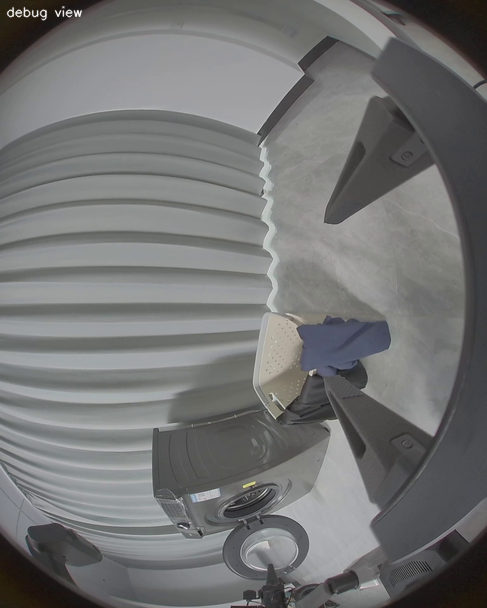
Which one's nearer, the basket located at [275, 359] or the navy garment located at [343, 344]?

navy garment

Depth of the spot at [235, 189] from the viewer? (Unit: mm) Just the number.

1063

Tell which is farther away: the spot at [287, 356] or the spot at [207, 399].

spot at [207, 399]

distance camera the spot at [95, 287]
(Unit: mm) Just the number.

707

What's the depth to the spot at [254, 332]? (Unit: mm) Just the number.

1148

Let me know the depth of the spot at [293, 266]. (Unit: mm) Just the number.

976

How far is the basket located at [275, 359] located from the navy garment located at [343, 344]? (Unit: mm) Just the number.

352

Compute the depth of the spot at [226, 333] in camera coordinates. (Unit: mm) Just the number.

1068

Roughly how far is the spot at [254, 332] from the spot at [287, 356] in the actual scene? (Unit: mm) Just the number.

437

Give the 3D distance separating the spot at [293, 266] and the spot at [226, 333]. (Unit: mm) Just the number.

600

